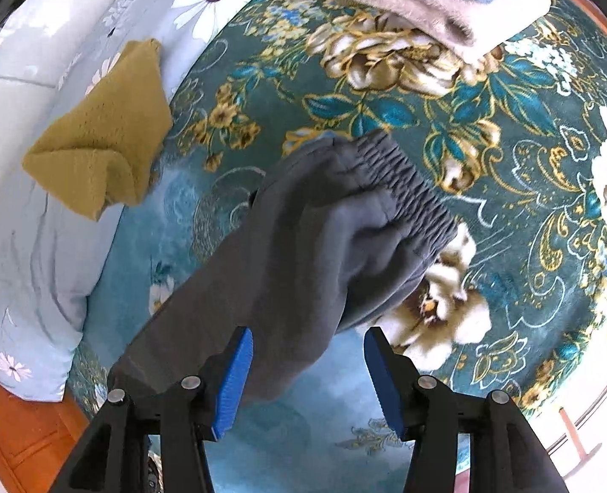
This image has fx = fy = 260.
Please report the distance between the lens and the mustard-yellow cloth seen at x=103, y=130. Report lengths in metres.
Approx. 0.257 metres.

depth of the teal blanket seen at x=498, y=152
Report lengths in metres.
Approx. 0.191 metres.

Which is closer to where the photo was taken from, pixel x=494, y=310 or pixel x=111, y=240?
Pixel x=494, y=310.

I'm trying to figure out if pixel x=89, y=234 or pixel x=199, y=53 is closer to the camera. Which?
Pixel x=199, y=53.

